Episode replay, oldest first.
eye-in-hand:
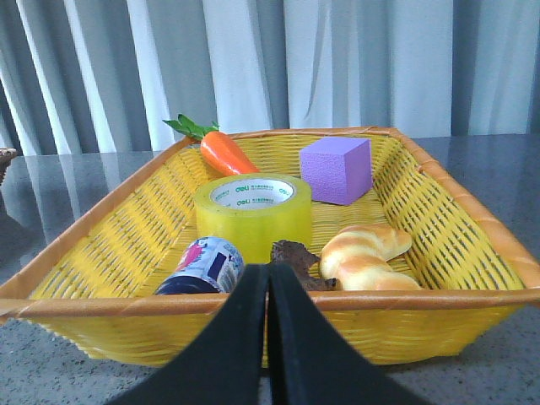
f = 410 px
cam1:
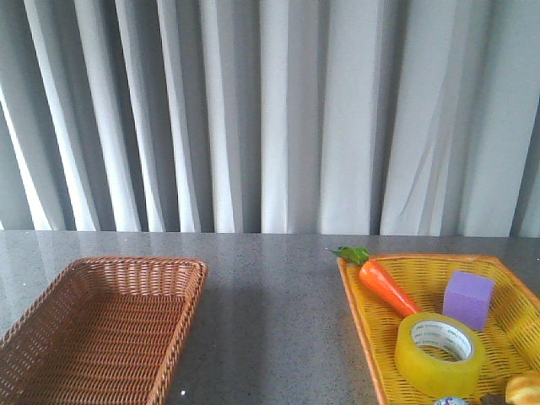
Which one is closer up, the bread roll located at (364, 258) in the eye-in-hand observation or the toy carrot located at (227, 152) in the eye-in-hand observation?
bread roll

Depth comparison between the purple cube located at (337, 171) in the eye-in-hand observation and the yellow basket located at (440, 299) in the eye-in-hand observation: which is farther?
purple cube

